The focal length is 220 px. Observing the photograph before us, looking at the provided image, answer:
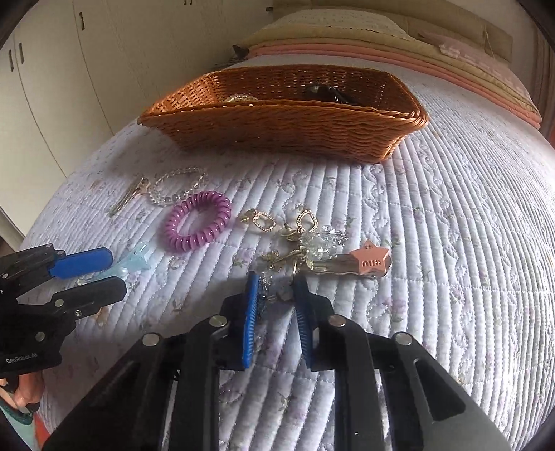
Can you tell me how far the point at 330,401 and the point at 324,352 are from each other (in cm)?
3.8

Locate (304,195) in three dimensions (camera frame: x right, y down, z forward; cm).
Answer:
(2.1, -2.3, 16.7)

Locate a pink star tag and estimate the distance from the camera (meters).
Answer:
(371, 262), 0.114 meters

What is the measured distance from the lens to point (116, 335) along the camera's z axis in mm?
105

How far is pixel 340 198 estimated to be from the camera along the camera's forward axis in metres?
0.162

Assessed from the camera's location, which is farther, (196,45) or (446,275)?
(196,45)

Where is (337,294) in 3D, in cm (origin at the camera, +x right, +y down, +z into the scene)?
(3.3, 3.8, 11.6)

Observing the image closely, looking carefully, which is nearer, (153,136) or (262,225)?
(262,225)

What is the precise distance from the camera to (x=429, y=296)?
0.105 metres

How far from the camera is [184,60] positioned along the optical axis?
1115 mm

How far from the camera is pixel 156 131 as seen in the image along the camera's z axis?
30.2cm

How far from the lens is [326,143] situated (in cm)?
17.7

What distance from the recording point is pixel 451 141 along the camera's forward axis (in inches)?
8.73

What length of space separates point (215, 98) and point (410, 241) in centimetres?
32.9

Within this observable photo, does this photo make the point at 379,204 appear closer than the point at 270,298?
No

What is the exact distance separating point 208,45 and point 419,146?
183.4cm

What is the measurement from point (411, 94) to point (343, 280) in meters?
0.188

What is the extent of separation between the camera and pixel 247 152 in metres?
0.216
